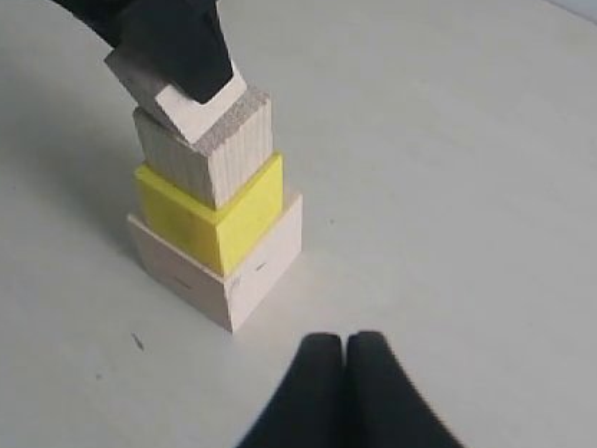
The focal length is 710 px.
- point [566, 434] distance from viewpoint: 46.3 cm
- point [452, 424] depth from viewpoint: 46.6 cm
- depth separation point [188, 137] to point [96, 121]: 25.4 cm
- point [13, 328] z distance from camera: 50.2 cm
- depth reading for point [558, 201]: 55.4 cm
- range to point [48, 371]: 48.6 cm
